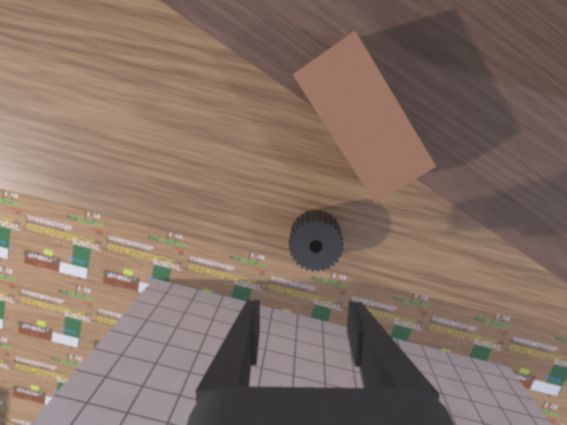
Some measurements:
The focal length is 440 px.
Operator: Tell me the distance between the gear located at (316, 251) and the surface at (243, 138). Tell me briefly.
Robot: Roughly 75mm.
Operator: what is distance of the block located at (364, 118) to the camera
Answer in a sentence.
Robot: The block located at (364, 118) sits about 200mm away.
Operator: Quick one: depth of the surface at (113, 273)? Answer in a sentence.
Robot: I'd estimate 940mm.
